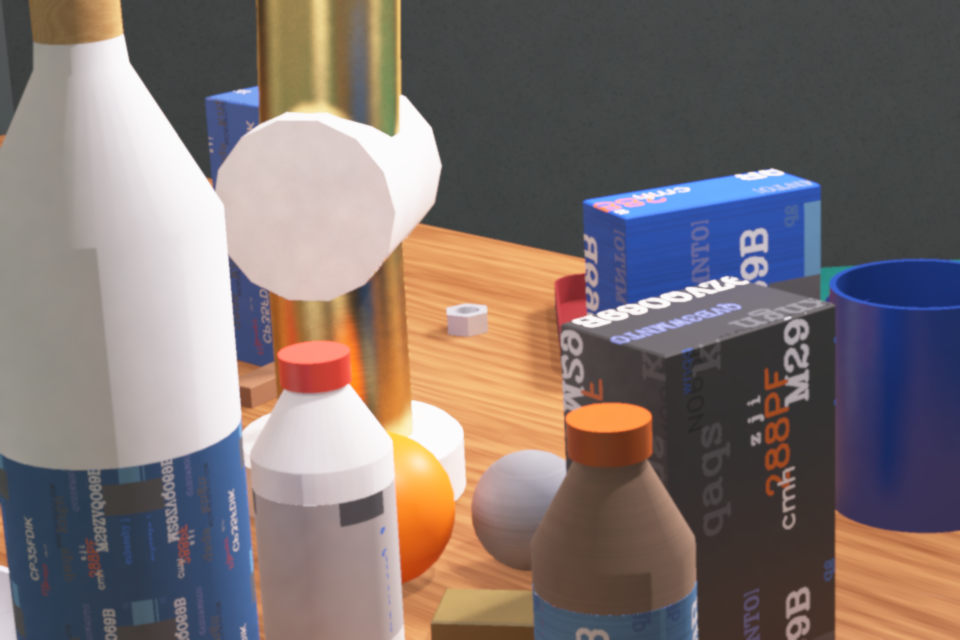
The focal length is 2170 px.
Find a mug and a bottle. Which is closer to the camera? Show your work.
Mug: at (898, 394), depth ≈ 102.6 cm
Bottle: at (613, 539), depth ≈ 74.9 cm
Depths: 74.9 < 102.6
Answer: bottle
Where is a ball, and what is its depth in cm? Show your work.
Pixel: (515, 503)
Opposite edges: (493, 557), (531, 450)
Size in the image = √((531 - 493)² + (557 - 450)²) = 114 px
Physical size ≈ 5.2 cm
Depth = focal length · physical size / size in the image = 2170 · 5.2 / 114 = 99.0 cm
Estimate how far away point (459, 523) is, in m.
1.082
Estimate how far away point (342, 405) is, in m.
0.896
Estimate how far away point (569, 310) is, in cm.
141.7
